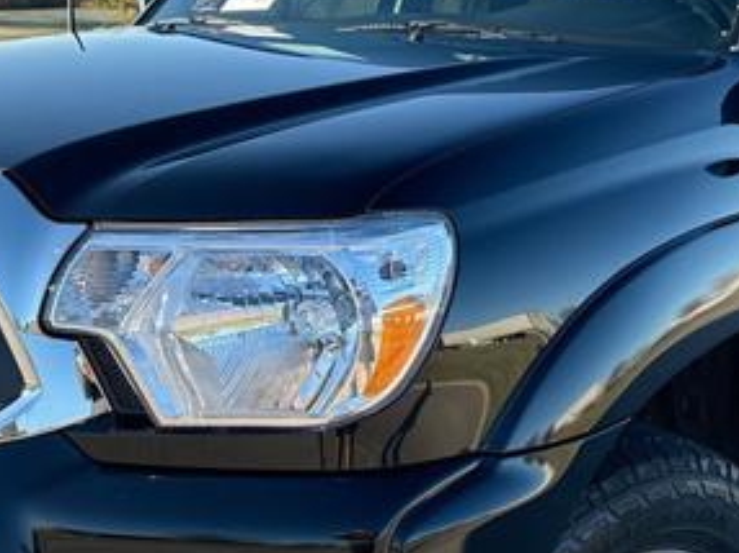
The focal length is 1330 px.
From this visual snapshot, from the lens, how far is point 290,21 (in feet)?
10.7

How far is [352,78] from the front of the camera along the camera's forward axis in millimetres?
2294

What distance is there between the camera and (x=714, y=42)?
2695 mm

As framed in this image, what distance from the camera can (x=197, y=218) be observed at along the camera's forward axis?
1.74 m

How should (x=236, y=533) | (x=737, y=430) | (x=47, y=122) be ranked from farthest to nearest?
1. (x=737, y=430)
2. (x=47, y=122)
3. (x=236, y=533)

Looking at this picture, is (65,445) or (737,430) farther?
(737,430)

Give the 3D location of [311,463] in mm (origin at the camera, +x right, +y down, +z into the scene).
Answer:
(-75, 242, 1696)

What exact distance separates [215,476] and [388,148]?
1.72ft

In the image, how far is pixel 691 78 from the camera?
2390 mm

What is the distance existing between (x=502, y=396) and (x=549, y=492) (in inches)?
6.2

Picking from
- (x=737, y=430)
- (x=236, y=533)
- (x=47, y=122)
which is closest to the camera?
(x=236, y=533)

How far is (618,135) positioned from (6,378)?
3.32 feet

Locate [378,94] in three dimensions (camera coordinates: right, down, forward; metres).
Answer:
(0.01, -0.30, 2.20)

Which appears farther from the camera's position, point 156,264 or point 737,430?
point 737,430

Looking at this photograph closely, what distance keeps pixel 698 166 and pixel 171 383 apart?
102cm

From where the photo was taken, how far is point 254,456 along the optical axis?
5.59 feet

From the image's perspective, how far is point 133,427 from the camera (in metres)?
1.72

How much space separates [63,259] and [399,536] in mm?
571

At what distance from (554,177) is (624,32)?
0.95 metres

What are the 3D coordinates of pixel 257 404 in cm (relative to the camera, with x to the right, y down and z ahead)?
(-15, 17, 171)

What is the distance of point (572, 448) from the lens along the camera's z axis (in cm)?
188

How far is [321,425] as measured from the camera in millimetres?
1695
